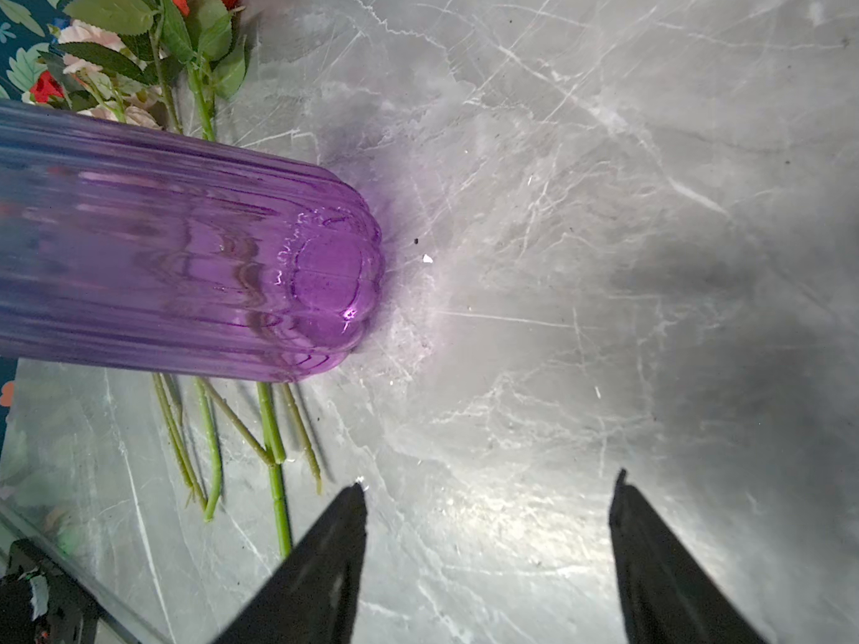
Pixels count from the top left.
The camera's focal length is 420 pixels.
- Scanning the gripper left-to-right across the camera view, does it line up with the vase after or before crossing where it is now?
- Before.
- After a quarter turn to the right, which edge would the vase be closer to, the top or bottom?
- Top.
